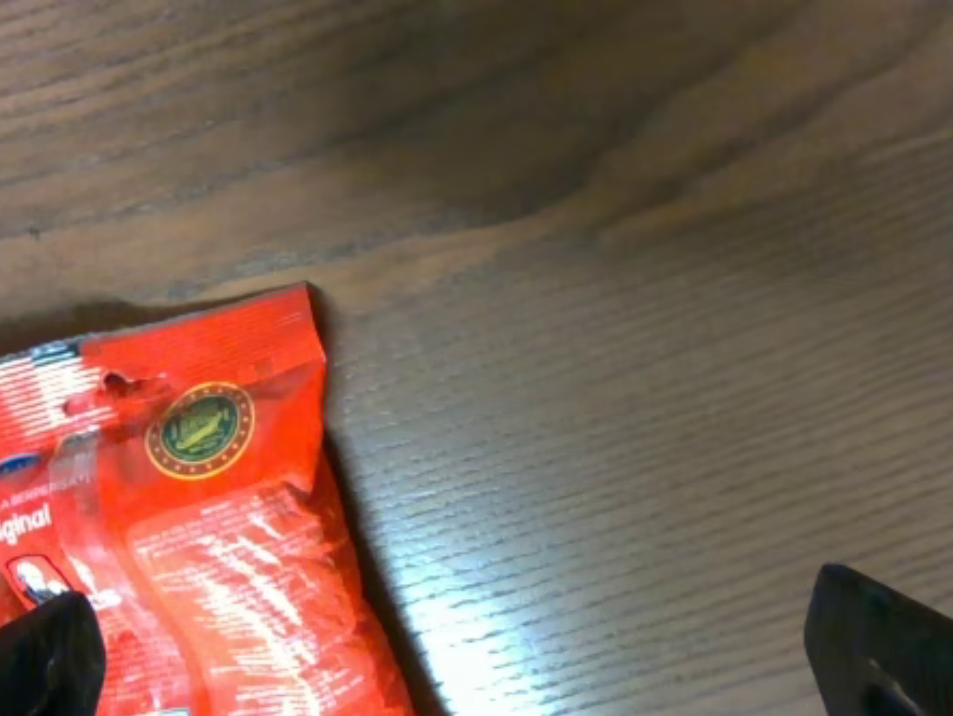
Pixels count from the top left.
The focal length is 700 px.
The lateral offset of the red bag at (121,445) from the gripper fingertips is 3.3 in left.
Measured along the approach axis, the fingertips are short of the red bag at (121,445) by 3.4 in.
